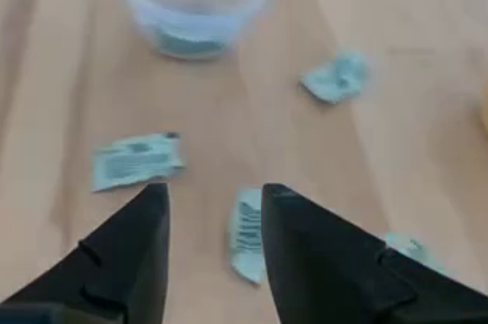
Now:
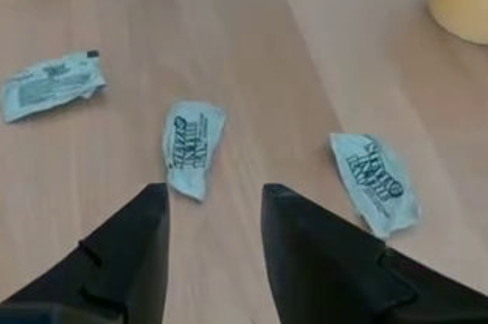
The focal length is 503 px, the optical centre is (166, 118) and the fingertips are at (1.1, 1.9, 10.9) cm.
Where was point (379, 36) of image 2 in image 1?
[432, 140]
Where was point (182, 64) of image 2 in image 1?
[250, 153]
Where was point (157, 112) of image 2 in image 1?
[225, 197]
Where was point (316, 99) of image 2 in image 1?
[368, 199]
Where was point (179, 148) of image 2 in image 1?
[243, 233]
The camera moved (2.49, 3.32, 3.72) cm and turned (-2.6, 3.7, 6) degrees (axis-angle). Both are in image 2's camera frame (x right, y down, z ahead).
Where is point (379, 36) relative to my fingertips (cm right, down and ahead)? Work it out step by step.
Match in image 1: (432, 140)
Lens distortion: small
Corrected for the turn = (432, 140) rotated by (2.6, -3.7, -6) degrees = (391, 91)
Shift in y = 91 - 36 = 55 px
Pixels from centre = 91 - 118 = -27 px
Depth = (focal length * move down - pixels from centre * move ahead) / shift = (503 * 3.32 - (-27) * 3.72) / 55 = (1669.96 - (-100.44)) / 55 = 1770.4 / 55 = 32.2 cm
Right of the camera: about 13.8 cm
Down from the camera: about -5.3 cm
From the fingertips = (right, down, depth) - fingertips = (13.8, -5.3, 32.2) - (1.1, 1.9, 10.9) = (12.7, -7.2, 21.3) cm
If I closed now, would that point be between the fingertips? no
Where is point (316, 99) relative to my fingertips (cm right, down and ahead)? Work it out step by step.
Match in image 1: (368, 199)
Lens distortion: small
Corrected for the turn = (368, 199) rotated by (2.6, -3.7, -6) degrees = (336, 155)
Shift in y = 155 - 99 = 56 px
Pixels from centre = 155 - 118 = 37 px
Depth = (focal length * move down - pixels from centre * move ahead) / shift = (503 * 3.32 - 37 * 3.72) / 56 = (1669.96 - 137.64) / 56 = 1532.32 / 56 = 27.4 cm
Right of the camera = (x - centre x) * depth / focal length = (316 - 166) * 27.4 / 503 = 8.2 cm
Down from the camera = (y - centre y) * depth / focal length = (99 - 118) * 27.4 / 503 = -1.0 cm
From the fingertips = (right, down, depth) - fingertips = (8.2, -1.0, 27.4) - (1.1, 1.9, 10.9) = (7.1, -2.9, 16.5) cm
If I closed now, would that point be between the fingertips? no
